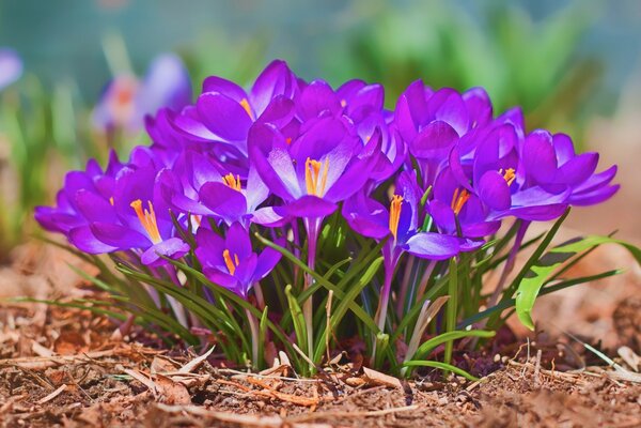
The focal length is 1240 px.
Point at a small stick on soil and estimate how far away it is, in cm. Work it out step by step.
Position in the image: (350, 413)
Opposite edges: (287, 418), (418, 408)
Span in pixels = sqrt((418 - 287)**2 + (418 - 408)**2) = 131 px
Real span ~ 5.2 cm
Distance = focal length * real span / span in pixels = 1240 * 5.2 / 131 = 49.2 cm
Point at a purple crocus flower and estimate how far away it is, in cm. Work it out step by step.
Position in the image: (400, 231)
Opposite edges: (362, 193), (430, 259)
Span in pixels = sqrt((430 - 362)**2 + (259 - 193)**2) = 95 px
Real span ~ 3.9 cm
Distance = focal length * real span / span in pixels = 1240 * 3.9 / 95 = 50.9 cm
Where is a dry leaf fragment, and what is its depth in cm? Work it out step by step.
Position in the image: (380, 379)
Opposite edges: (363, 372), (402, 385)
Span in pixels = sqrt((402 - 363)**2 + (385 - 372)**2) = 41 px
Real span ~ 1.7 cm
Distance = focal length * real span / span in pixels = 1240 * 1.7 / 41 = 51.4 cm
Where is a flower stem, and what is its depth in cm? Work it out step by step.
Position in the image: (310, 279)
Opposite edges: (308, 355), (312, 218)
Span in pixels = sqrt((312 - 308)**2 + (355 - 218)**2) = 137 px
Real span ~ 5.6 cm
Distance = focal length * real span / span in pixels = 1240 * 5.6 / 137 = 50.7 cm
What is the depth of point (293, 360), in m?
0.545
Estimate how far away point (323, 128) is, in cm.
50.1
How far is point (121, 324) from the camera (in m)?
0.612
